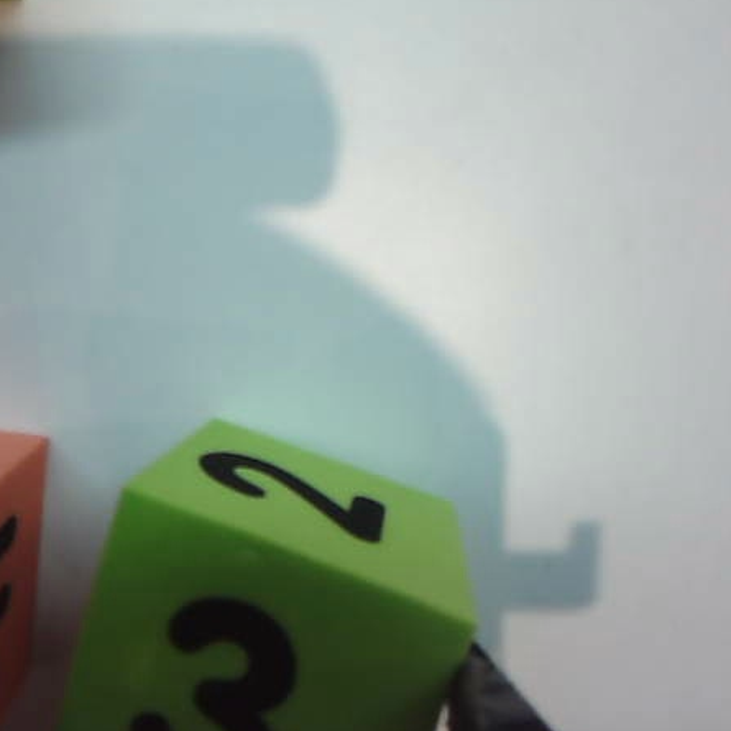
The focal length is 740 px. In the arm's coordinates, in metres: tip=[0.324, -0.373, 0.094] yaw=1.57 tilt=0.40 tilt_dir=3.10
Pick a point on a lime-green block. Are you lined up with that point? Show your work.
Lime-green block: pixel (266, 621)
Going straight down, the gripper lands at: (216, 649)
Error right in the picture ≈ 0.006 m
Error up in the picture ≈ 0.004 m
Picture right, in the arm's axes = (cos(yaw), sin(yaw)) = (cos(1.57), sin(1.57)) = (0.001, 1.000)
Picture up, in the arm's axes = (-sin(yaw), cos(yaw)) = (-1.000, 0.001)
Move = error right × picture right + error up × picture up = 0.006 × (0.001, 1.000) + 0.004 × (-1.000, 0.001) = (-0.004, 0.006) m
New position = tip + move = (0.324, -0.373) + (-0.004, 0.006) = (0.320, -0.367) m
Length of the move = √((-0.004)² + 0.006²) = 0.007 m
Lined up (within 0.02 m)? 0.007 < 0.02, so yes
